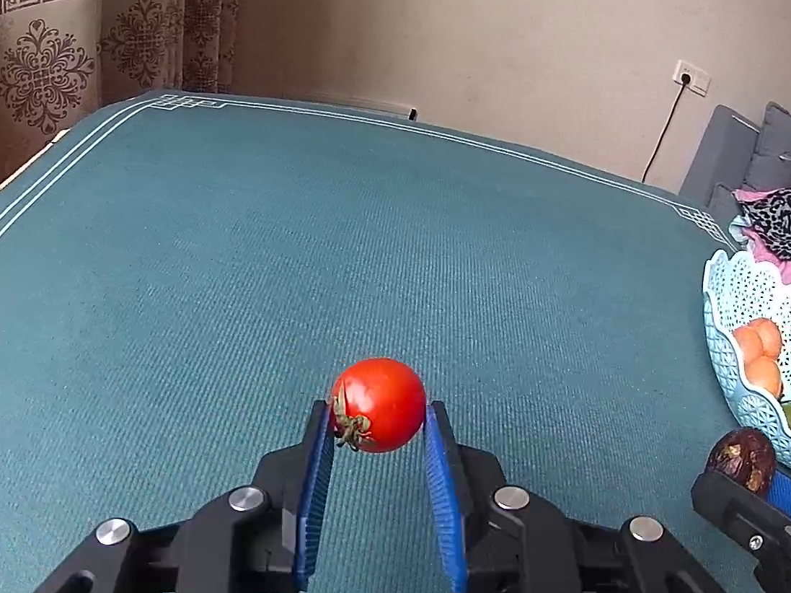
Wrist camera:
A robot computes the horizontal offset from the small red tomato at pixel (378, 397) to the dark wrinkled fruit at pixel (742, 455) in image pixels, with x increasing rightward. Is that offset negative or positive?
Positive
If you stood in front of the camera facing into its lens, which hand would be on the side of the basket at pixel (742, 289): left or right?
Left
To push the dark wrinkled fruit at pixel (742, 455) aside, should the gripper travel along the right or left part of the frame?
Right
